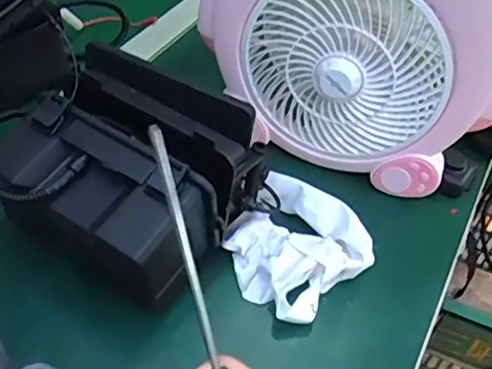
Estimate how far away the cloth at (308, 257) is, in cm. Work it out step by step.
Opposite edges: (264, 179), (375, 260)
Actual size: about 12.1 cm
Size in pixels = sqrt((375 - 264)^2 + (260 - 179)^2) = 137 px
Focal length: about 570 px
Distance = focal length * actual size / size in pixels = 570 * 12.1 / 137 = 50.3 cm
